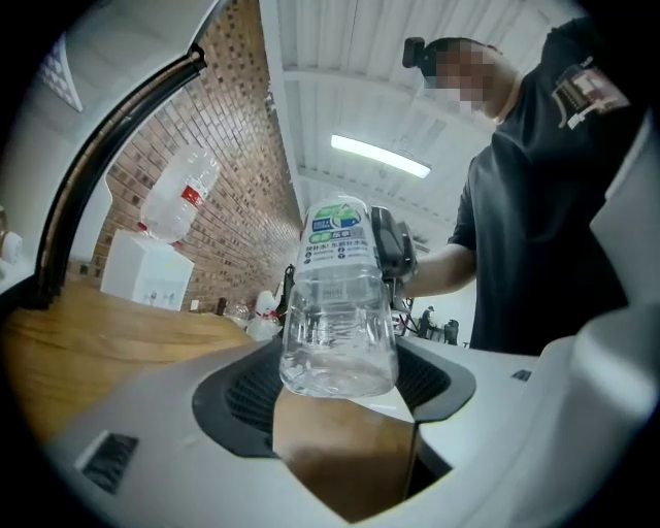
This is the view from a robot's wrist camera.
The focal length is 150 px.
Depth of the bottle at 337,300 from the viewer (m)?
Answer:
0.10
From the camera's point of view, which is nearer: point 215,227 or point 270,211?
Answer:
point 215,227
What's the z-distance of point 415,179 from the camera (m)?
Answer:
2.13
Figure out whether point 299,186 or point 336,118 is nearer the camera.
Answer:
point 336,118
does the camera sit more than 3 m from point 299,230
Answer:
Yes.
